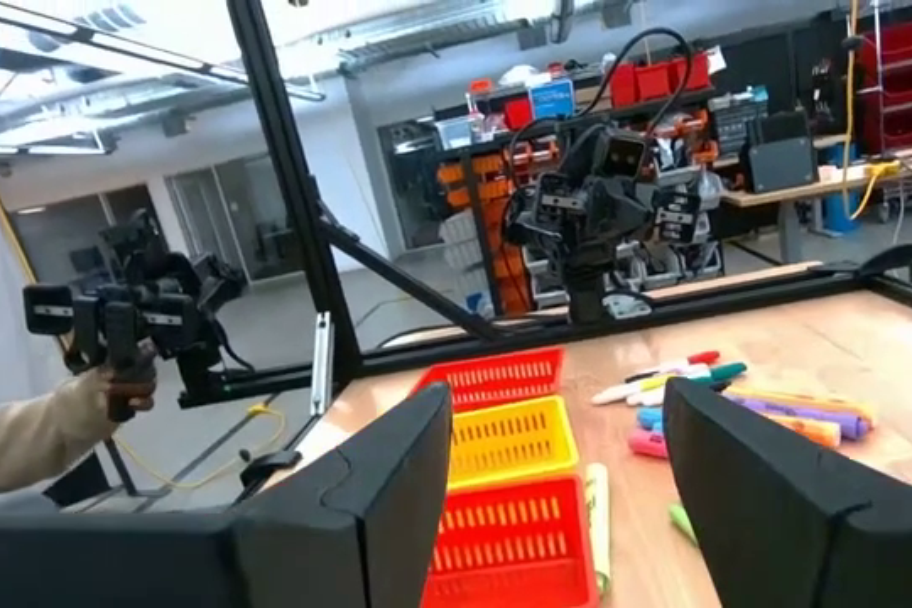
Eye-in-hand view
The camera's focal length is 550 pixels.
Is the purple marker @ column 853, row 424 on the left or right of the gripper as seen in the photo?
Right!
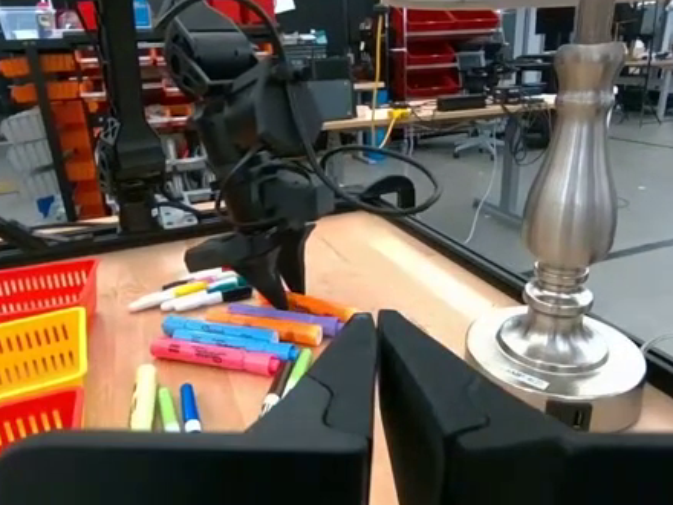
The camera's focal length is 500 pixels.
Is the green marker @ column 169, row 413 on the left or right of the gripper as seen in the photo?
Left!
